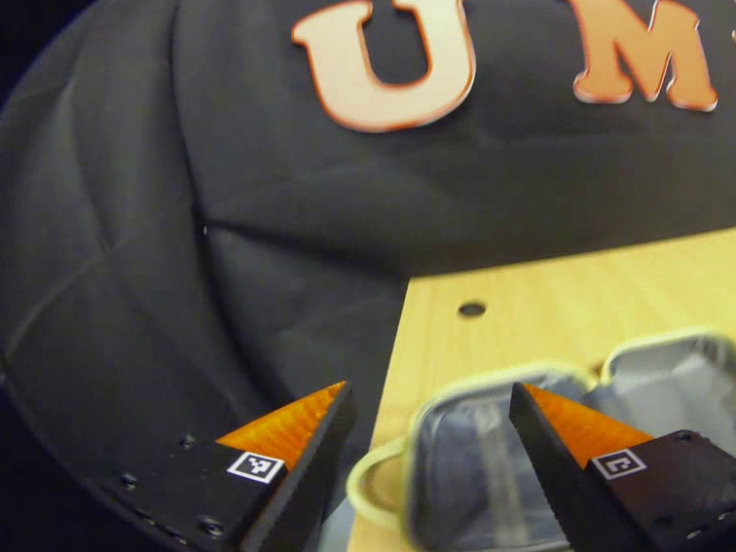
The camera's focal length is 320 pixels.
### What's the 3D distance the spot at pixel 350,180 to the spot at pixel 530,81? Round it. Say it as you would aloud.
forty centimetres

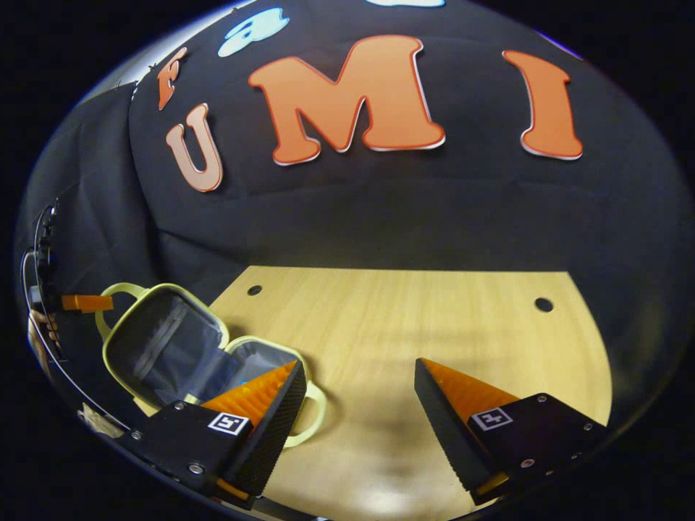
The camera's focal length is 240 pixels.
### What's the 3D distance the spot at pixel 371,355 to the spot at pixel 407,131? Round it. Say it as you would aloud.
forty-eight centimetres

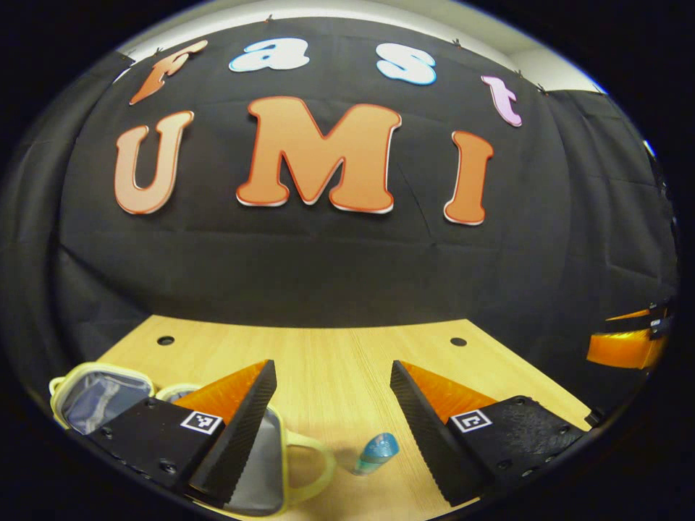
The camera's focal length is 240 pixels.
### What's the 3D distance the spot at pixel 310,389 to the spot at pixel 316,411? Round it. Say it as you would aloud.
seven centimetres

